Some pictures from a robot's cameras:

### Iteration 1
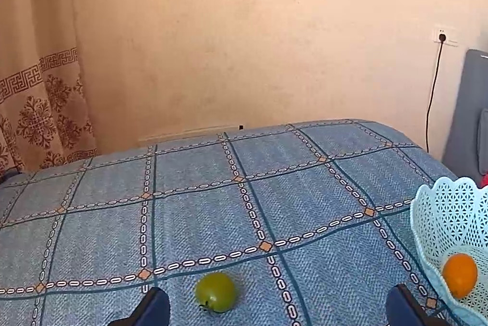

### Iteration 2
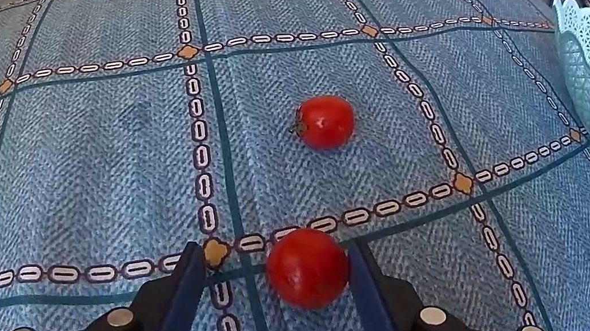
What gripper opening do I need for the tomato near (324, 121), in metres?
0.028 m
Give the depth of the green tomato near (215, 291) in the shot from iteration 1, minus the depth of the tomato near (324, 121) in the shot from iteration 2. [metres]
0.072 m
